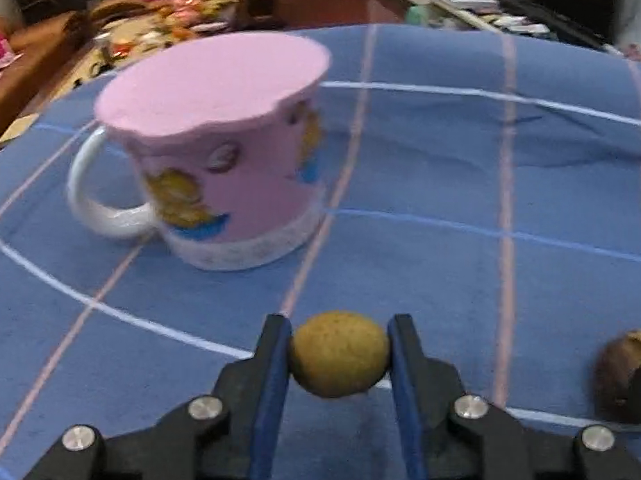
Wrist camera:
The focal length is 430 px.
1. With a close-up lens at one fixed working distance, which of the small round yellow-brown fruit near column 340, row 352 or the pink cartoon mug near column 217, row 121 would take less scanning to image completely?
the small round yellow-brown fruit
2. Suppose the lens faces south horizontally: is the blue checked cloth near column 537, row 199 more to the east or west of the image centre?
west
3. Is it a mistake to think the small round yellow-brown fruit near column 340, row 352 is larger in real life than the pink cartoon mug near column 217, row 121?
yes
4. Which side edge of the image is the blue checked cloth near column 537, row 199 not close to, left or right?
left
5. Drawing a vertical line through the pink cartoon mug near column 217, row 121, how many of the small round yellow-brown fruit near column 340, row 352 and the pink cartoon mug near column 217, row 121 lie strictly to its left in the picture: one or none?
none
